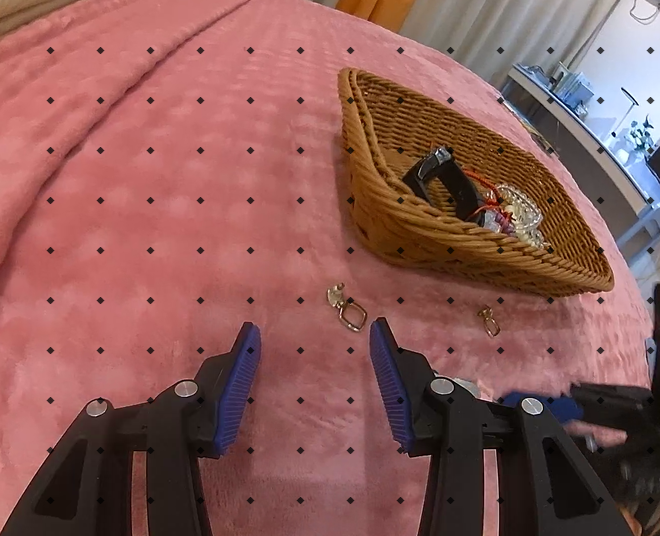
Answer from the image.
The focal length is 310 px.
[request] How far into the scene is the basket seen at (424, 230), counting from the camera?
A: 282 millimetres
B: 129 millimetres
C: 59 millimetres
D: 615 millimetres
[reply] B
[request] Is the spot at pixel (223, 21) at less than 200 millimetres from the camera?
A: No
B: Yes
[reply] A
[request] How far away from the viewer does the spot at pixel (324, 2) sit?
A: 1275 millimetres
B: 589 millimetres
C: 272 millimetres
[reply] A
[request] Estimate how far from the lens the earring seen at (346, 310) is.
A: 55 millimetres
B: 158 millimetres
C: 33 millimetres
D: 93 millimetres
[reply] B
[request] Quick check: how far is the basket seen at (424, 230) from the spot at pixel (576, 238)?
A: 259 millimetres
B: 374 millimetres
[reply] A
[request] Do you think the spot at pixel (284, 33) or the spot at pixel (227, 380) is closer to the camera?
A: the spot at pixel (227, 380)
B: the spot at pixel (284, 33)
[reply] A
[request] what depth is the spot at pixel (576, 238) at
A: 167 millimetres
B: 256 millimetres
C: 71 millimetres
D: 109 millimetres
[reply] B
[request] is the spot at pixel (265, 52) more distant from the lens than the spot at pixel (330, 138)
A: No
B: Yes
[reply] B
